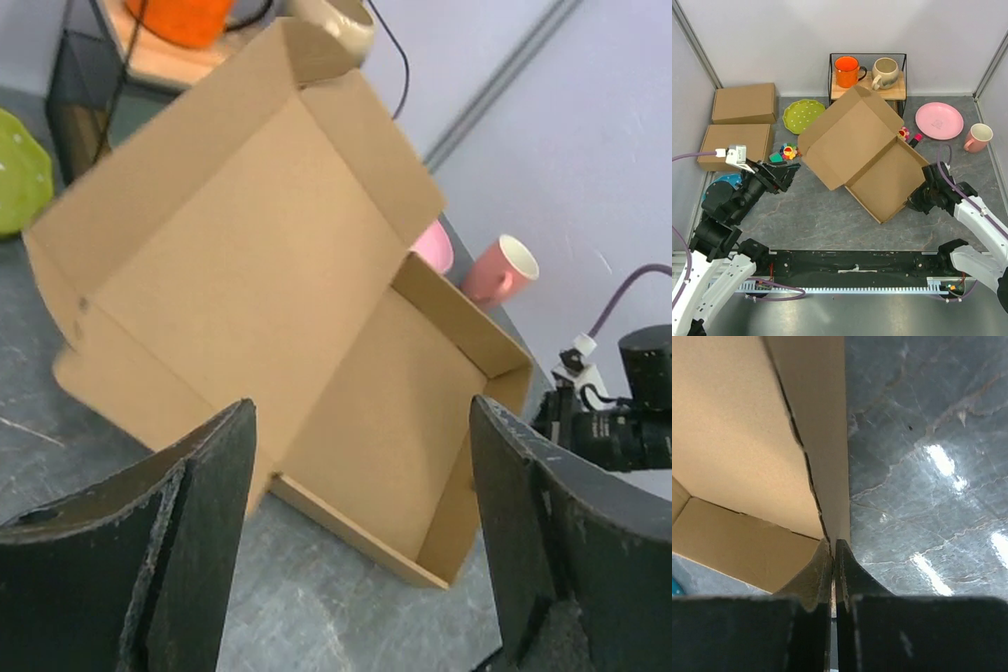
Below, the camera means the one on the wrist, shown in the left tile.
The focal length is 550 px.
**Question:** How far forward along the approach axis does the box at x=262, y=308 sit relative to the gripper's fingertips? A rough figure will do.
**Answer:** 8 inches

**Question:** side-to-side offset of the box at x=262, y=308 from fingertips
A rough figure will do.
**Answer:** 3 inches to the left

